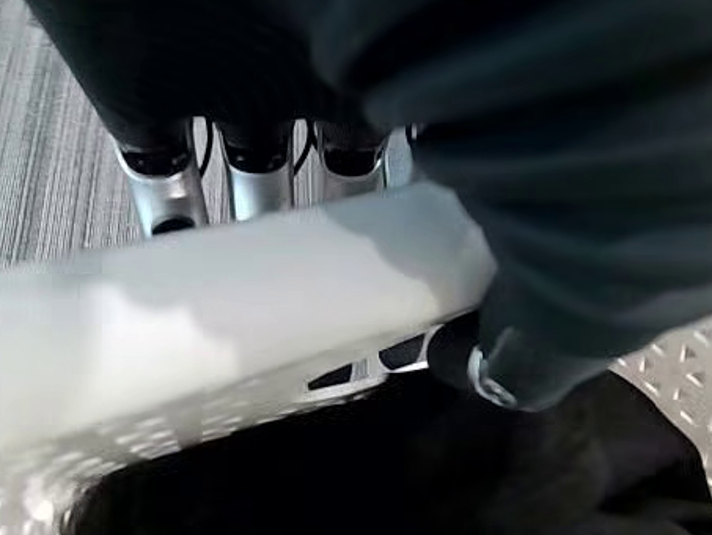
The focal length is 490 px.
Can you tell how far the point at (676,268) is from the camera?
2.2 inches.

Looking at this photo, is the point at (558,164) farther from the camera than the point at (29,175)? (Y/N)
N.

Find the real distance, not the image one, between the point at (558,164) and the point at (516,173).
0.2 inches.

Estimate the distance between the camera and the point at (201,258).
2.8 inches.

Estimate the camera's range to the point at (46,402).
2.3 inches.

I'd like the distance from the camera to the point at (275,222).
3.0 inches.

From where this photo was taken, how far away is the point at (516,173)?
2.1 inches.

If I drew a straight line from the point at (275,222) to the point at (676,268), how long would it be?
2.0 inches.

